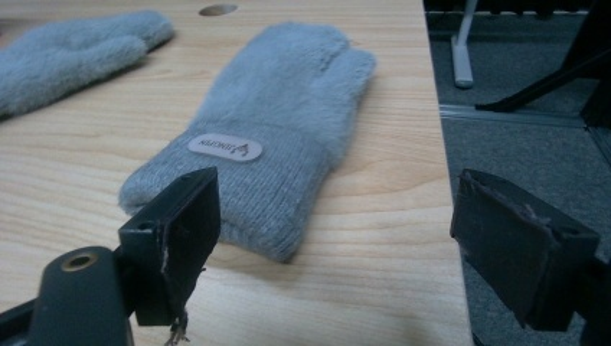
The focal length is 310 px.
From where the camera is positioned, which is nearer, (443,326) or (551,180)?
(443,326)

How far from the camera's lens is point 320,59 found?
0.710 feet

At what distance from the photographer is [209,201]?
88 mm

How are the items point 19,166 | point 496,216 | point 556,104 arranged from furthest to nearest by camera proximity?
point 556,104, point 19,166, point 496,216

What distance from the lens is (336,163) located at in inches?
6.63

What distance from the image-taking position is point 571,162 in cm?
98.6

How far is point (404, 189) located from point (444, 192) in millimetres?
20

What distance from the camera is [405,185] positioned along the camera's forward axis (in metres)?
0.16

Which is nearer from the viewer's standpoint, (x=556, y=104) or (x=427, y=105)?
(x=427, y=105)

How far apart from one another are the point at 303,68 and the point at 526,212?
166mm

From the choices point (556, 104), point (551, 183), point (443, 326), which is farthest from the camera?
point (556, 104)

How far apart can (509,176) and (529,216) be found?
1073 mm

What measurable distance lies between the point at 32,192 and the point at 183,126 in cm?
9.4

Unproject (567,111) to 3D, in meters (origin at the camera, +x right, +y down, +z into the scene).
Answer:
(0.982, -0.228, 1.164)

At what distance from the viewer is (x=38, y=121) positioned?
23.7 cm

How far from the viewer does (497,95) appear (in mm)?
1283

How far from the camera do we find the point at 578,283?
0.06 metres

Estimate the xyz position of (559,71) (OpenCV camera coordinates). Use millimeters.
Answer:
(847, -337, 1033)

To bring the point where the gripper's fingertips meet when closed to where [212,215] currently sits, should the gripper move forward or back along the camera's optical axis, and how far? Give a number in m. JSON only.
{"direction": "back", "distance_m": 0.023}

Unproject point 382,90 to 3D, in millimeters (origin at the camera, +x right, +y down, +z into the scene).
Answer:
(58, -61, 232)

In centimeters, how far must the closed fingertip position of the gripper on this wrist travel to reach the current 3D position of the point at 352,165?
6.8

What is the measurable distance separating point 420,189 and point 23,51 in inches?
12.63

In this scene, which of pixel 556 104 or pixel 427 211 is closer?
pixel 427 211

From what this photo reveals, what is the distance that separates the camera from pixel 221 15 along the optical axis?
38.6cm

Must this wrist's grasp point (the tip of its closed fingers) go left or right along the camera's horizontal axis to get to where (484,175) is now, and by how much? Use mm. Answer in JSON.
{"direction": "right", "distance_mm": 41}

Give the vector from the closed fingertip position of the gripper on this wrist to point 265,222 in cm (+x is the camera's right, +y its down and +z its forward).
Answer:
(-2.4, 1.3, 1.2)

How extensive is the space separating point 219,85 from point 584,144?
129.1 centimetres
